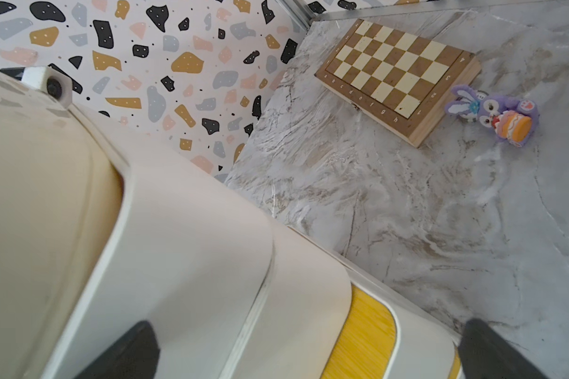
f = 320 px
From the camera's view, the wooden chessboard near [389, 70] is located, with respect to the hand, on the right.
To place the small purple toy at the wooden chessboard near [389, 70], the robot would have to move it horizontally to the left in the image.
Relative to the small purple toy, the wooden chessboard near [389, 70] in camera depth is farther.
